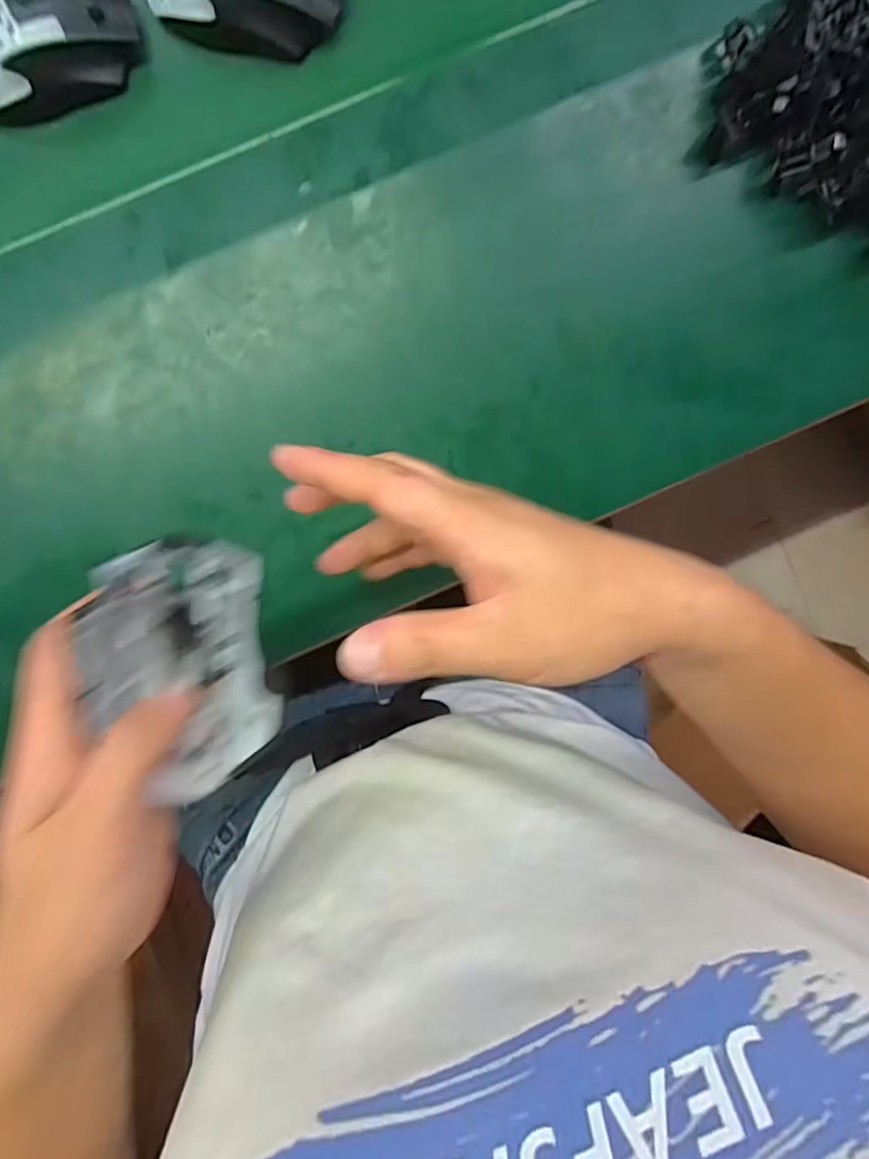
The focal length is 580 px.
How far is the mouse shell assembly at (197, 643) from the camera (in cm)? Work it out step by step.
Endpoints: (177, 536), (177, 807)
True size ~ 11.5 cm
Size in pixels = 807 - 536 = 271 px
Distance = focal length * true size / size in pixels = 580 * 11.5 / 271 = 24.6 cm
